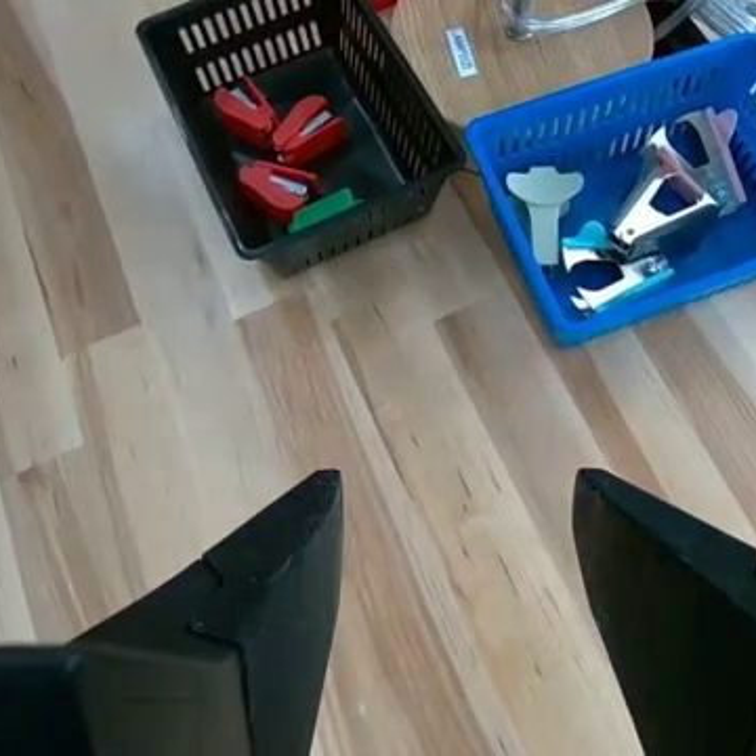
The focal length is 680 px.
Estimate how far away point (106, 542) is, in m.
0.313
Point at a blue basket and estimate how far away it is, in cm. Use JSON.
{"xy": [580, 129], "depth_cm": 33.3}
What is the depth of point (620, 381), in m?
0.327
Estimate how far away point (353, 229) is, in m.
0.318
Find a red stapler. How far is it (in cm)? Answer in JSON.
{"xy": [313, 129], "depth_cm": 36.3}
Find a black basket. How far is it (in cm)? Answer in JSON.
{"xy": [309, 45], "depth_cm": 38.4}
